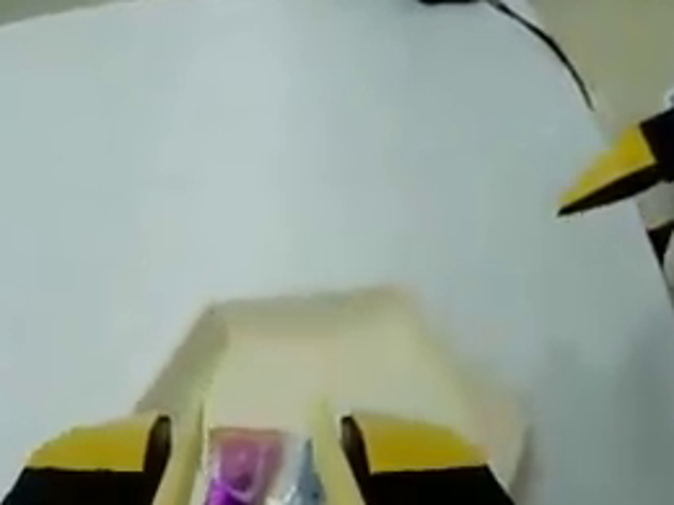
Looking through the camera, pixel [571, 381] is about 31 cm away.
Pixel [273, 371] has a depth from the camera of 32 cm.
The distance between the lens and the purple packet seen at [229, 495] is 26 cm.
For the tray seen at [351, 335] versus pixel [172, 138], closer to the camera is the tray seen at [351, 335].
The purple packet seen at [229, 495] lies at a distance from pixel [449, 143] of about 31 cm.
From the viewpoint of this photo, pixel [34, 120] is 51 cm away.
